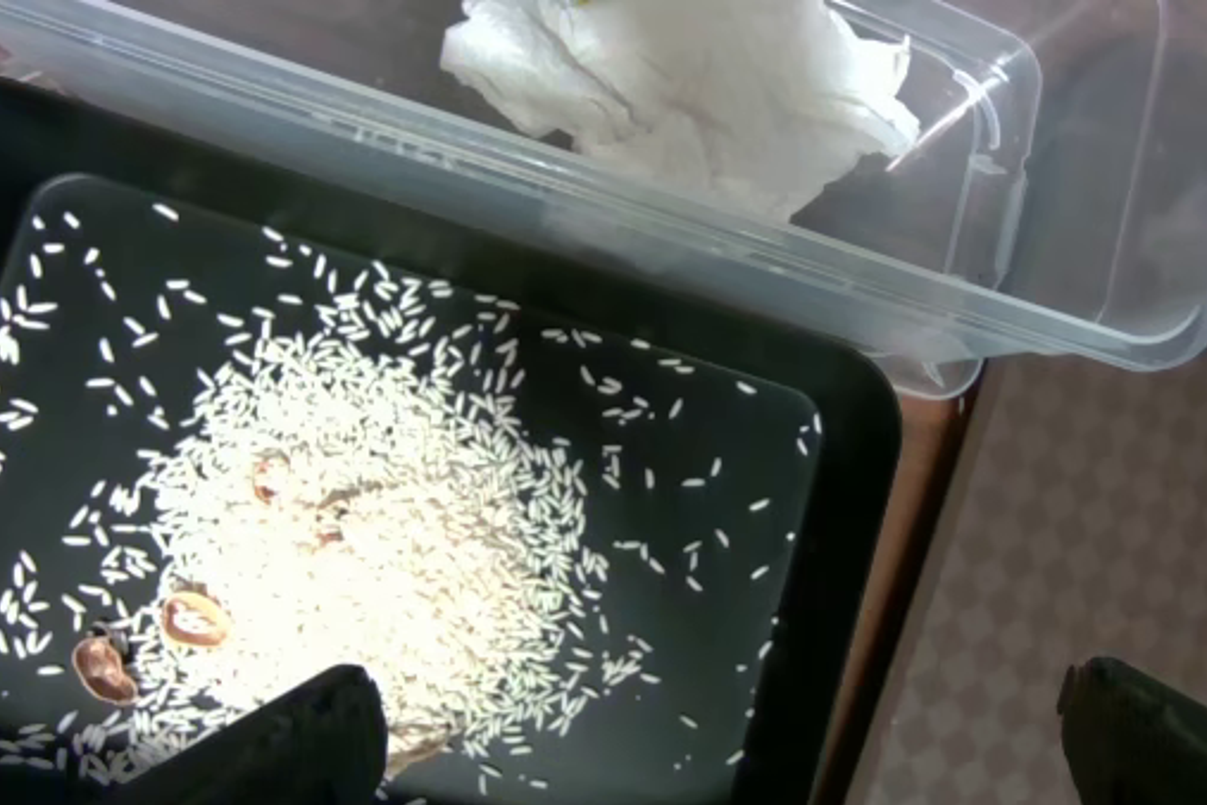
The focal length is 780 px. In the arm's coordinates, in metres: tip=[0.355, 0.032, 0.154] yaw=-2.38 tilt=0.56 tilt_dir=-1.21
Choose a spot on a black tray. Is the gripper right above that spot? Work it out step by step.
Black tray: at (32, 139)
Where the gripper would land: (595, 559)
Offset right in the image ≈ -0.155 m
Offset up in the image ≈ 0.114 m
Image right, in the arm's axes = (cos(yaw), sin(yaw)) = (cos(-2.38), sin(-2.38)) = (-0.724, -0.690)
Image up, in the arm's axes = (-sin(yaw), cos(yaw)) = (0.690, -0.724)
Move = offset right × image right + offset up × image up = -0.155 × (-0.724, -0.690) + 0.114 × (0.690, -0.724) = (0.191, 0.024) m
New position = tip + move = (0.355, 0.032) + (0.191, 0.024) = (0.546, 0.056) m
Distance to move = √(0.191² + 0.024²) = 0.193 m
Lined up (within 0.02 m)? 0.193 ≥ 0.02, so no
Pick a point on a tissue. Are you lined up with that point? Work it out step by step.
Tissue: at (724, 96)
Where the gripper would land: (595, 559)
Offset right in the image ≈ 0.033 m
Offset up in the image ≈ 0.143 m
Image right, in the arm's axes = (cos(yaw), sin(yaw)) = (cos(-2.38), sin(-2.38)) = (-0.724, -0.690)
Image up, in the arm's axes = (-sin(yaw), cos(yaw)) = (0.690, -0.724)
Move = offset right × image right + offset up × image up = 0.033 × (-0.724, -0.690) + 0.143 × (0.690, -0.724) = (0.075, -0.126) m
New position = tip + move = (0.355, 0.032) + (0.075, -0.126) = (0.430, -0.094) m
Distance to move = √(0.075² + (-0.126)²) = 0.147 m
Lined up (within 0.02 m)? 0.147 ≥ 0.02, so no
